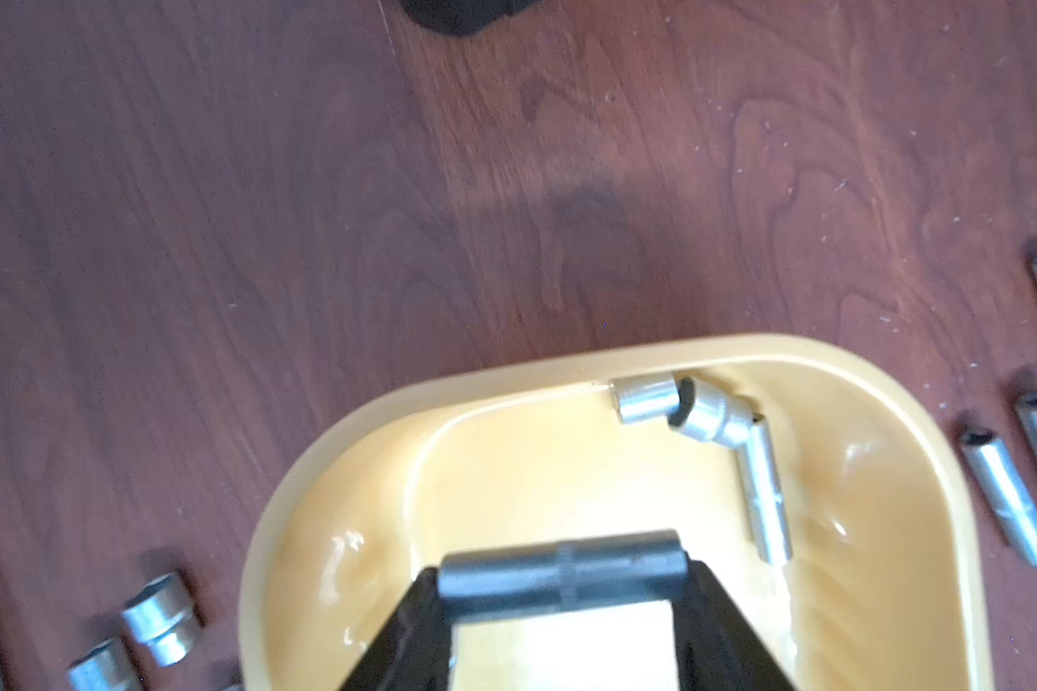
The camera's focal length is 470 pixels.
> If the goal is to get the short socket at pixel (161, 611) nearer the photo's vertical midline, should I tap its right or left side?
Left.
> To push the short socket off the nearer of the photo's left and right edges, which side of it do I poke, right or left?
Right.
